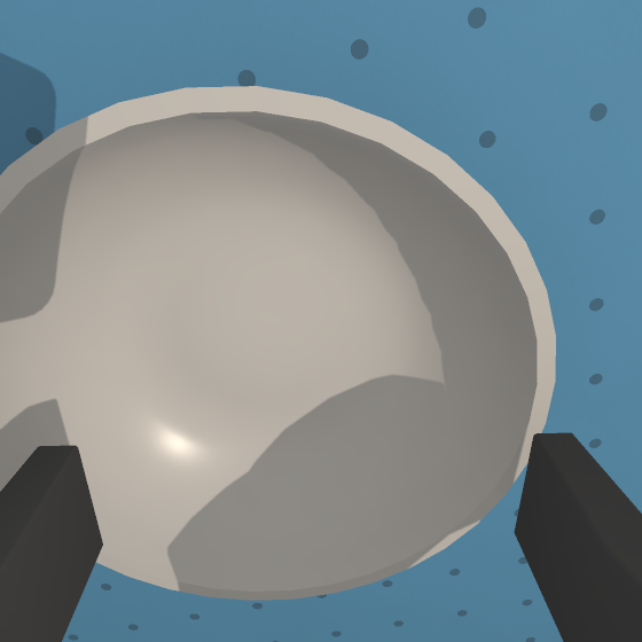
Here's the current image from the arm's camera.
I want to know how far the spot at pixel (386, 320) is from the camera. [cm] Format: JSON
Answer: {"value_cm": 11.5}
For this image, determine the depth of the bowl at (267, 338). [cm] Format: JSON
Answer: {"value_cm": 11.6}
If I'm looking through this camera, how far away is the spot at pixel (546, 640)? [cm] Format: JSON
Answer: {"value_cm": 17.8}
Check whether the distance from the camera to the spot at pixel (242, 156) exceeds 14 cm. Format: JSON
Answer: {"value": false}
